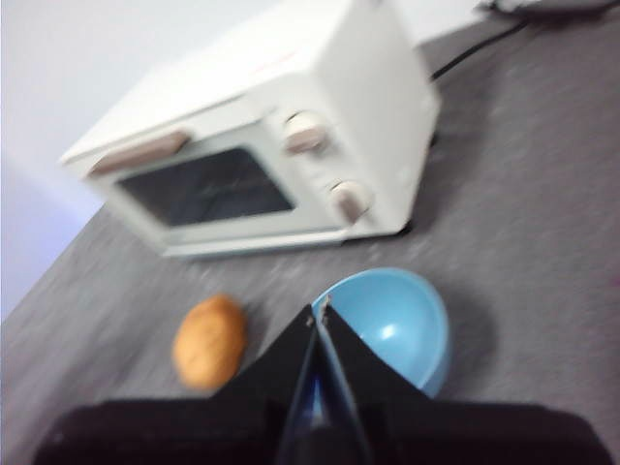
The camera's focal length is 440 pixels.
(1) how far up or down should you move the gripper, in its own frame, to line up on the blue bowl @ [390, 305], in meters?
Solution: down: 0.112
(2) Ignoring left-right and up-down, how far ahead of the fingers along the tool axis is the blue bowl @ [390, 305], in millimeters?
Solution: 193
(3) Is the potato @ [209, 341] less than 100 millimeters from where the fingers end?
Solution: nope
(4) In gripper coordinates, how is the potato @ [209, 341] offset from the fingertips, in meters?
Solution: left: 0.099, down: 0.169, forward: 0.225
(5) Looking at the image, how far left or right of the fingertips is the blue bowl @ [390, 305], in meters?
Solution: right: 0.060
